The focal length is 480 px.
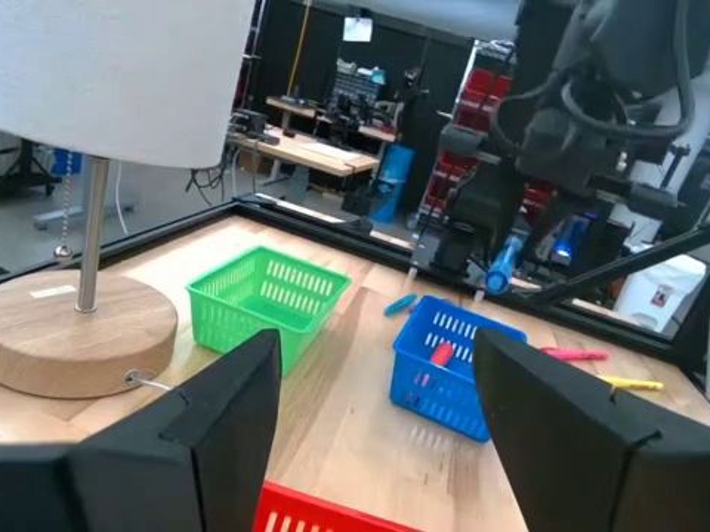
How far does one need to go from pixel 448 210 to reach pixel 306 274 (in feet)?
0.964

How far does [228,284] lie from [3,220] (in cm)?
284.5

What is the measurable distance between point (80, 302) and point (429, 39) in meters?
5.215

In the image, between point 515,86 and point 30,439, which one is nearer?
point 30,439

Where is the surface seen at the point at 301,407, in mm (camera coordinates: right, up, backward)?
(-44, -114, -385)

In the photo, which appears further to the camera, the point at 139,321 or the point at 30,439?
the point at 139,321

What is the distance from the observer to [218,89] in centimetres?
30.4

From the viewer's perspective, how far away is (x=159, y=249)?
581 millimetres

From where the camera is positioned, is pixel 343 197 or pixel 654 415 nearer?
pixel 654 415

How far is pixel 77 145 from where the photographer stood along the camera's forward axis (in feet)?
0.869

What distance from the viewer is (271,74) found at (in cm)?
537.3

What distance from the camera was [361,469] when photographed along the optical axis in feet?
1.114

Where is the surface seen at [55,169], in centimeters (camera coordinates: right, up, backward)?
(-206.3, 66.7, -320.7)

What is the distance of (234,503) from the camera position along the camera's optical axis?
0.073m

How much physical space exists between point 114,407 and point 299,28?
5.575 metres

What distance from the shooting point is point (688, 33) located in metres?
0.277

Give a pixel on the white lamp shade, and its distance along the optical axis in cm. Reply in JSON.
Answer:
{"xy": [98, 74], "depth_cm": 25.7}

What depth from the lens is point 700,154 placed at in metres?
3.676
